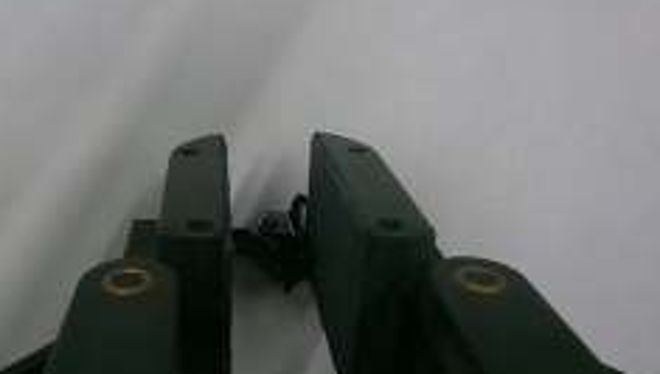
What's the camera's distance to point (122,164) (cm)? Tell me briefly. 11.3 cm from the camera.
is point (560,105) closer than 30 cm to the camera yep
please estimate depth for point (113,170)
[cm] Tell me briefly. The camera is 11.3 cm from point (113,170).
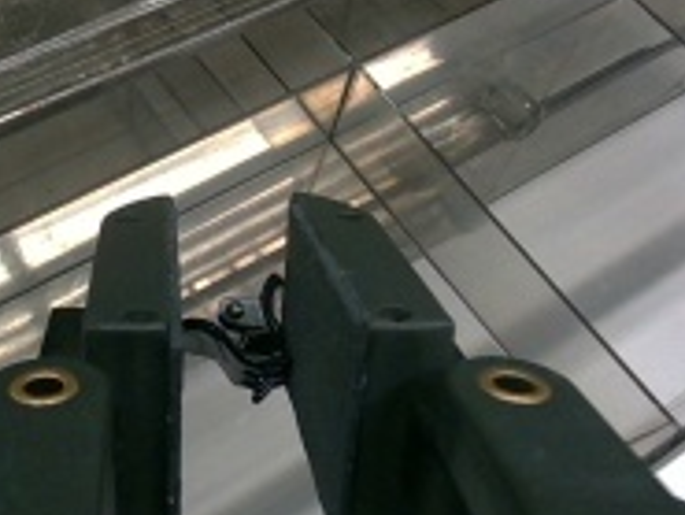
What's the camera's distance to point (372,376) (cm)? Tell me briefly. 8.2 cm from the camera.
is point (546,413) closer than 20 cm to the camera yep
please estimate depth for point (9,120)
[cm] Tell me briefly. The camera is 9.1 cm from point (9,120).
